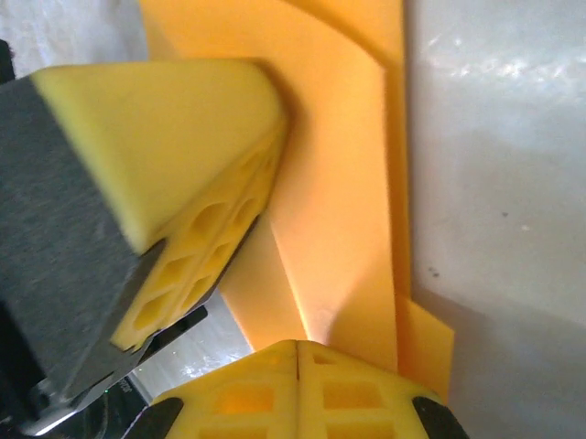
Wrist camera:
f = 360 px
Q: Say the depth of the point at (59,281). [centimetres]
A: Roughly 5.9cm
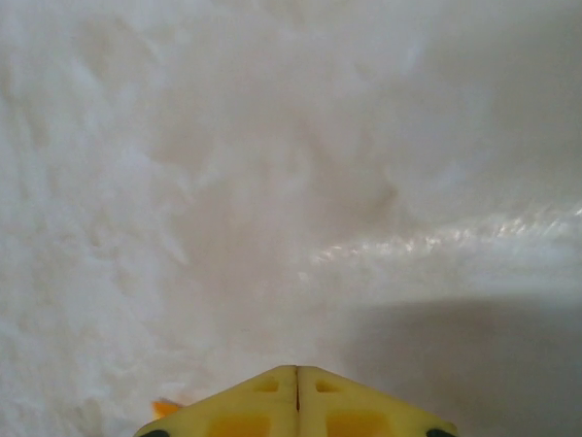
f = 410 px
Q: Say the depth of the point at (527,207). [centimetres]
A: Roughly 7.5cm
